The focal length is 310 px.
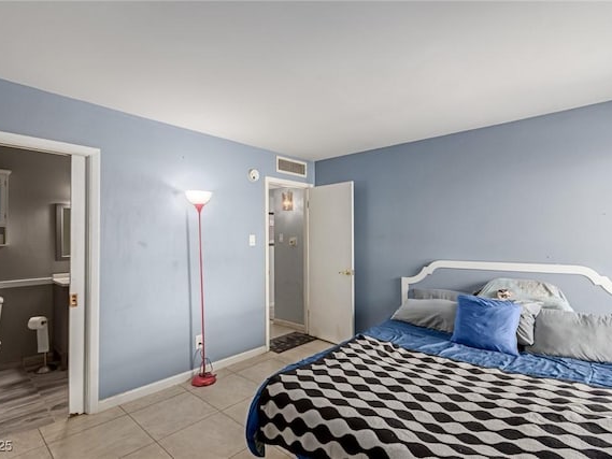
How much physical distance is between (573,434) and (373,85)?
85.3 inches

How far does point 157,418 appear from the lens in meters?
2.37

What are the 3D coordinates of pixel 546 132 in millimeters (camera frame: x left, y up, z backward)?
(-2138, 861, -2857)

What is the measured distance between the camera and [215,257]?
330cm

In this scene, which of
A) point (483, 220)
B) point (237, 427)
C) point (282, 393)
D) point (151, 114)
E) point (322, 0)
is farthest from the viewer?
point (483, 220)

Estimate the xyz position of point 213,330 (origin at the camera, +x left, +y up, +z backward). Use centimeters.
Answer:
(98, -107, -327)

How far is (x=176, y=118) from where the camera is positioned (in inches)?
110

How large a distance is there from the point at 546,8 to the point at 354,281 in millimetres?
3117

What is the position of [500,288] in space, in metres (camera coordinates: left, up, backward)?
(-1.74, -0.53, -2.86)

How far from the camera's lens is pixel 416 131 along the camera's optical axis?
130 inches

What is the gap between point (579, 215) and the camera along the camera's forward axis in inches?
107

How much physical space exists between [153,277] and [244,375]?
134 cm

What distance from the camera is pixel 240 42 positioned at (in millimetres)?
1707

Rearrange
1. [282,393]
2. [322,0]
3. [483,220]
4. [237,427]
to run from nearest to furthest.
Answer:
[322,0], [282,393], [237,427], [483,220]

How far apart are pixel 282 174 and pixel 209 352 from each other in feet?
7.47

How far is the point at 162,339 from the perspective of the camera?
9.41ft

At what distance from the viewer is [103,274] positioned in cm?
250

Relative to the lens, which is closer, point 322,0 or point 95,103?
point 322,0

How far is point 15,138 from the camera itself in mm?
2079

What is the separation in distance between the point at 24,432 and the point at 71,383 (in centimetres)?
37

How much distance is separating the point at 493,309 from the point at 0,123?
3.74 meters

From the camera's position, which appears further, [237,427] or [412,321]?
[412,321]
